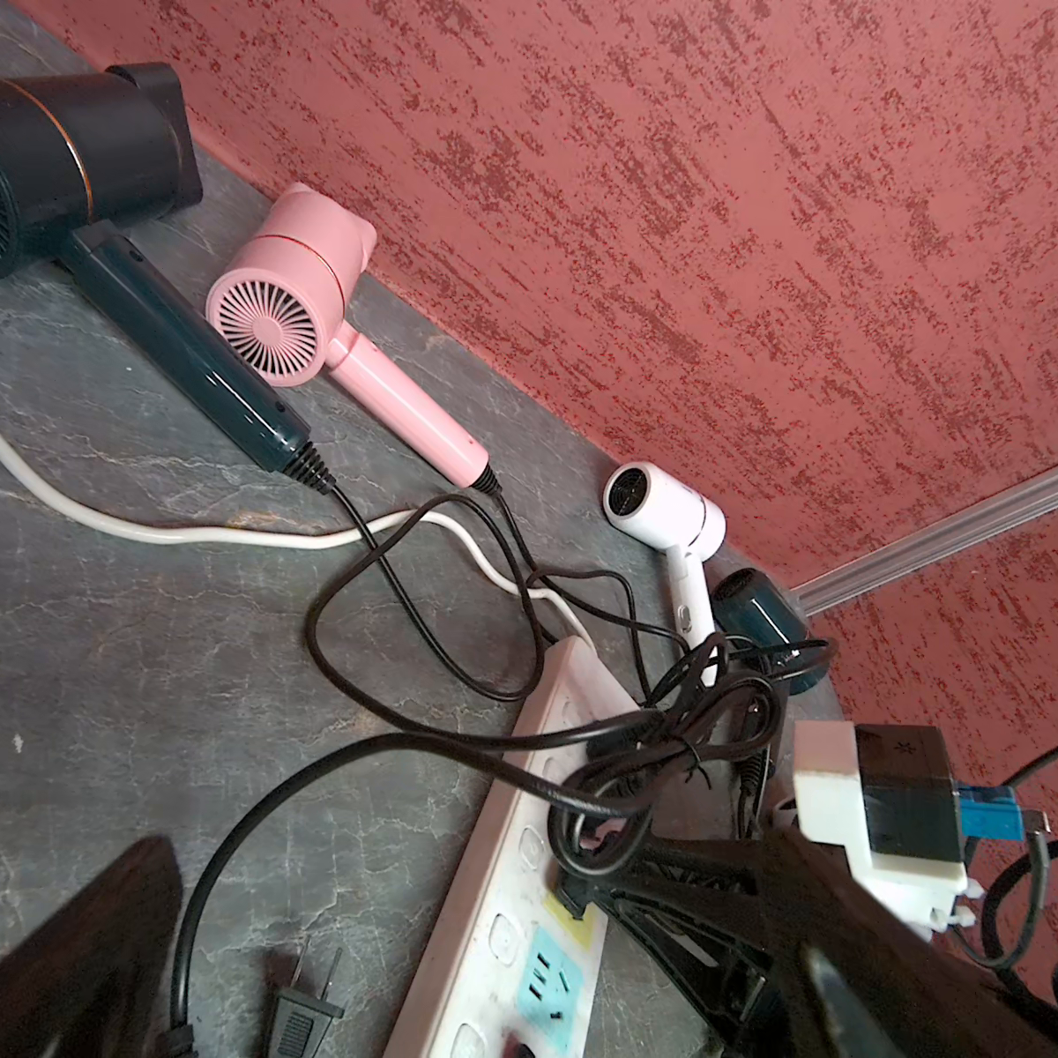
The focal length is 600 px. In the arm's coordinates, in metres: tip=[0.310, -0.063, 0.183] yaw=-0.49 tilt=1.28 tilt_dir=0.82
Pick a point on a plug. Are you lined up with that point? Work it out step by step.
Plug: pixel (306, 1016)
Going straight down, the gripper lands at: (123, 970)
Offset right in the picture ≈ 0.060 m
Offset up in the picture ≈ -0.010 m
Picture right, in the arm's axes = (cos(yaw), sin(yaw)) = (cos(-0.49), sin(-0.49)) = (0.882, -0.471)
Picture up, in the arm's axes = (-sin(yaw), cos(yaw)) = (0.471, 0.882)
Move = offset right · picture right + offset up · picture up = 0.060 · (0.882, -0.471) + (-0.010) · (0.471, 0.882) = (0.048, -0.037) m
Target = tip + move = (0.310, -0.063) + (0.048, -0.037) = (0.358, -0.100) m
Length of the move = √(0.048² + (-0.037)²) = 0.061 m
Lined up (within 0.02 m)? 0.061 ≥ 0.02, so no
